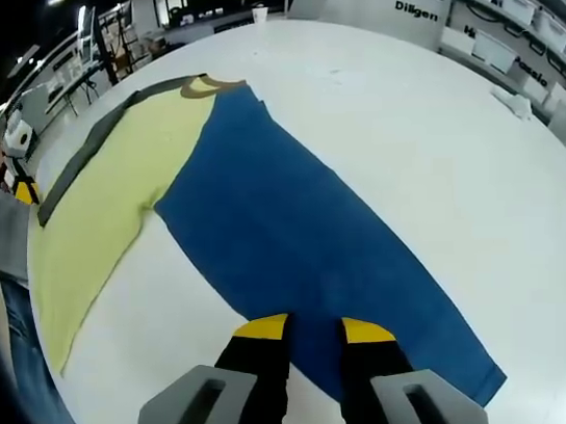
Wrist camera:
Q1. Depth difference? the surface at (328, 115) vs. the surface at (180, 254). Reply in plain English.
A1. The extra depth of the surface at (328, 115) over the surface at (180, 254) is 77 millimetres.

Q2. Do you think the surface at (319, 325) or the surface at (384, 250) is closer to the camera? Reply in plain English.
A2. For the surface at (319, 325) versus the surface at (384, 250), closer to the camera is the surface at (319, 325).

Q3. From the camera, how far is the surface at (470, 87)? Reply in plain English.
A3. Looking through the camera, the surface at (470, 87) is about 322 millimetres away.

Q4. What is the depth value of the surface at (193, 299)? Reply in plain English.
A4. The photo places the surface at (193, 299) at a depth of 130 millimetres.

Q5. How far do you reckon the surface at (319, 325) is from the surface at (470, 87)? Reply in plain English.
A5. The surface at (319, 325) and the surface at (470, 87) sit about 604 millimetres from each other.

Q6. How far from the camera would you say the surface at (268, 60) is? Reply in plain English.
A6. The surface at (268, 60) sits 350 millimetres from the camera.

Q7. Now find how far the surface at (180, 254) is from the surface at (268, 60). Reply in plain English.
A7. The surface at (268, 60) and the surface at (180, 254) are 380 millimetres apart.

